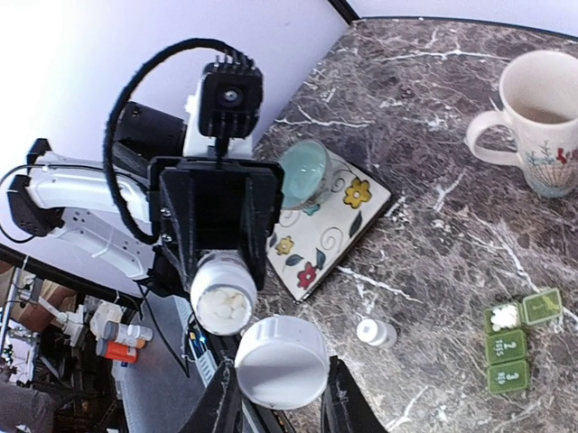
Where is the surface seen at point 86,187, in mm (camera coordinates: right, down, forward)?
(-232, -36, 319)

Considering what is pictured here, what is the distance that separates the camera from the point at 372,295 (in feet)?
1.224

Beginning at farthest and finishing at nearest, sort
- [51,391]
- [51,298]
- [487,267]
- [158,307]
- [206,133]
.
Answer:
[51,391] > [51,298] > [158,307] > [487,267] > [206,133]

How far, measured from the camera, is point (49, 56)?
0.462 m

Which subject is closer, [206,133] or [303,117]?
[206,133]

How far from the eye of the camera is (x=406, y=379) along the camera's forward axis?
0.968ft

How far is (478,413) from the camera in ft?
0.735

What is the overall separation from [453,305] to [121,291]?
81.8 centimetres

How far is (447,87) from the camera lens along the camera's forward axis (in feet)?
1.348

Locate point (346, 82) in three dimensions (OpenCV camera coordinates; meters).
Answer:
(0.136, -0.279, 0.590)

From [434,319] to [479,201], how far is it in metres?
0.149

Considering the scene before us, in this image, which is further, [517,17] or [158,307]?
[158,307]

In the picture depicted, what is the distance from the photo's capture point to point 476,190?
32.7 cm

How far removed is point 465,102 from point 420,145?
10.0 cm

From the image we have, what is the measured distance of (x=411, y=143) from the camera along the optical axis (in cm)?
42.4

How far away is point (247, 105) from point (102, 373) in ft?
11.180

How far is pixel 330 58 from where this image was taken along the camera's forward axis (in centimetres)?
67.3

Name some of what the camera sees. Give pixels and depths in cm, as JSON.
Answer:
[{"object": "teal bowl", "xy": [306, 172], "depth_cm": 46.6}]
